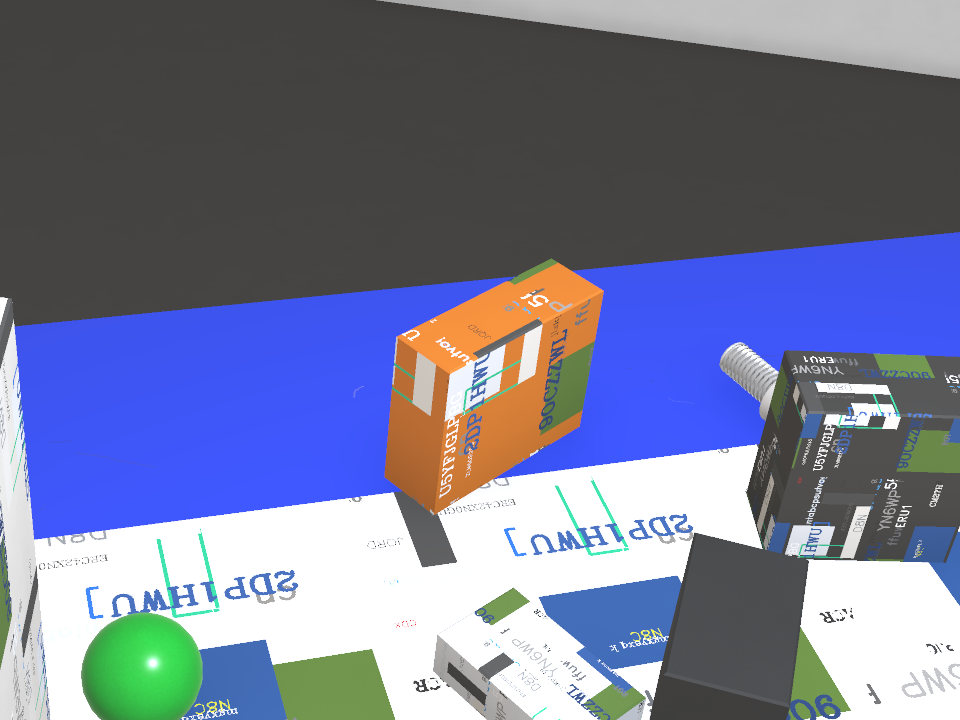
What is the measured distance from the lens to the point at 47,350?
0.706 metres

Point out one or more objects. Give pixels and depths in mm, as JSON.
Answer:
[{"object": "ball", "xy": [142, 669], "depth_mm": 523}]

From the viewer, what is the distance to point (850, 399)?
607 mm

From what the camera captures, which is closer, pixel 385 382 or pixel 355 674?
pixel 355 674

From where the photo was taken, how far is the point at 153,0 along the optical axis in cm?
285.7

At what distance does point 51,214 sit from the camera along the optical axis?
7.530ft

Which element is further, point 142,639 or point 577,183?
point 577,183

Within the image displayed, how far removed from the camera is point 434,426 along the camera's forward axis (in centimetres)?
62.1

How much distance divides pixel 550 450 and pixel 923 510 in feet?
0.505

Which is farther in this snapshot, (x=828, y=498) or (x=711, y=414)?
(x=711, y=414)

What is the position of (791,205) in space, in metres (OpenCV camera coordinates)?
(0.483, -0.240, 2.519)

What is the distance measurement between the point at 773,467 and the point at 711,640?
0.465ft

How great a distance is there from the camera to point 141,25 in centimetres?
277.8

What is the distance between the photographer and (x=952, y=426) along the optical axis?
60.8 centimetres

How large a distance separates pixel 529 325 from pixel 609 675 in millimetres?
143

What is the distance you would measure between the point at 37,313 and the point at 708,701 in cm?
174.3

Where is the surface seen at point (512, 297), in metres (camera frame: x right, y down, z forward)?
(0.013, -0.025, 0.643)

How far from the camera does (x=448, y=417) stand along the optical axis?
616 millimetres
